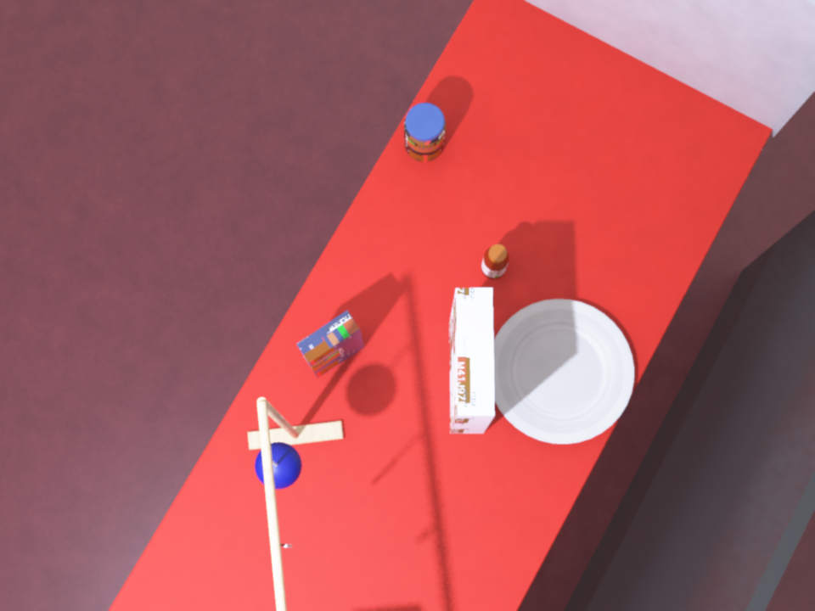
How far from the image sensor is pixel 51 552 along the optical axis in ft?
9.041

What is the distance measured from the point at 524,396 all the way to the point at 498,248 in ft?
0.857

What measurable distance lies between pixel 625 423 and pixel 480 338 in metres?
1.156

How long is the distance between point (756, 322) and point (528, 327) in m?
0.554

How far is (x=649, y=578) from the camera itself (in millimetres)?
2011

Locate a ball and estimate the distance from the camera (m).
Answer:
[284,465], 1.641 m

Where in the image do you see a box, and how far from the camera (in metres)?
(471, 361), 1.752 metres

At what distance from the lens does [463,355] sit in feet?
5.752

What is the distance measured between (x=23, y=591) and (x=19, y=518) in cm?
16.8

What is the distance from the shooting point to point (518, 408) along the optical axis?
6.588 ft

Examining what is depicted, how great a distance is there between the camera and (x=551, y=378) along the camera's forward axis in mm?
2026

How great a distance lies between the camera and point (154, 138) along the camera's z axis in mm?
2960

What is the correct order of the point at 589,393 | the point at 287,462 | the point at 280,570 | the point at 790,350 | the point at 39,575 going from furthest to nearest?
the point at 39,575, the point at 589,393, the point at 790,350, the point at 287,462, the point at 280,570

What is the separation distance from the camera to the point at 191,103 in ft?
9.772

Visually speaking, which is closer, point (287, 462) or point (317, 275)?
point (287, 462)

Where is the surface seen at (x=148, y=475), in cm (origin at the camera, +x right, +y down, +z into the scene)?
(-61.4, 40.3, 279.1)

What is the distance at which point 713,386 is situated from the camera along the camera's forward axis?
240.4 centimetres

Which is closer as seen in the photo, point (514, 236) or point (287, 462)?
point (287, 462)

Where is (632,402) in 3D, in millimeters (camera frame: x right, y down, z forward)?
(538, 233, 2824)
